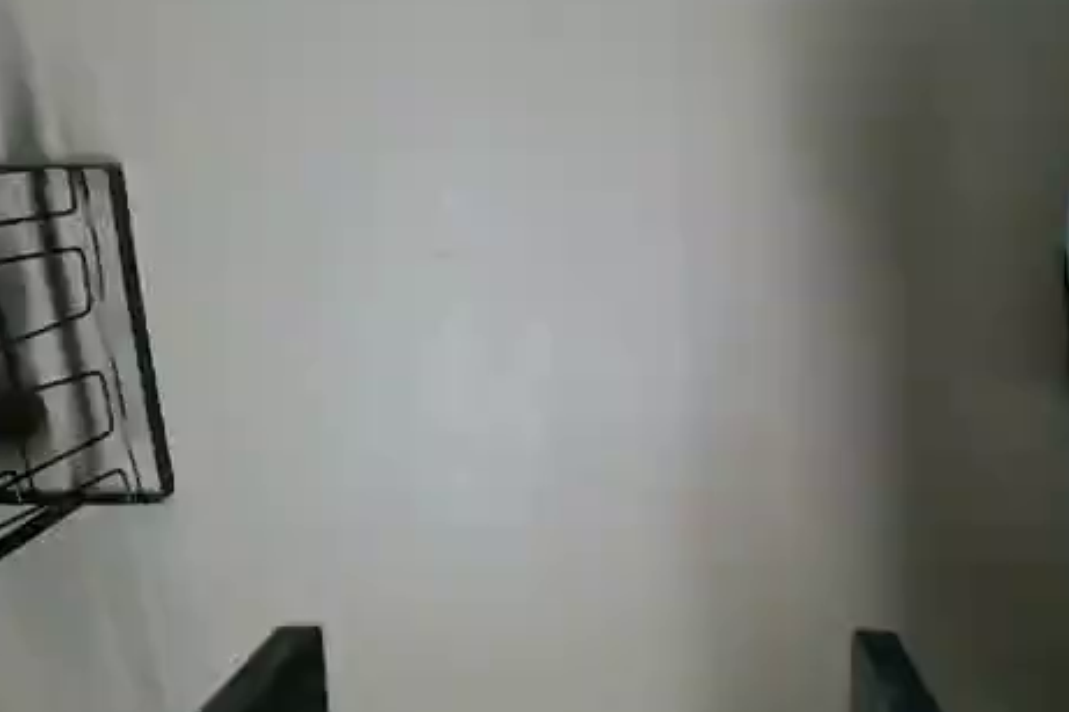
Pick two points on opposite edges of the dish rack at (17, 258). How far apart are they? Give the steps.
True size ~ 24.5 cm
Edges: (34, 165), (34, 539)
Apparent size = 539 - 165 = 374 px
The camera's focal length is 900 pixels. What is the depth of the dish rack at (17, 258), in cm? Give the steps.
Depth = focal length * true size / apparent size = 900 * 24.5 / 374 = 59.0 cm
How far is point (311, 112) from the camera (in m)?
0.554
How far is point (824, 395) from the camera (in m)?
0.588
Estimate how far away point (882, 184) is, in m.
0.553
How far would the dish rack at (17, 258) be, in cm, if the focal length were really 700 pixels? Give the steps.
Depth = focal length * true size / apparent size = 700 * 24.5 / 374 = 45.9 cm
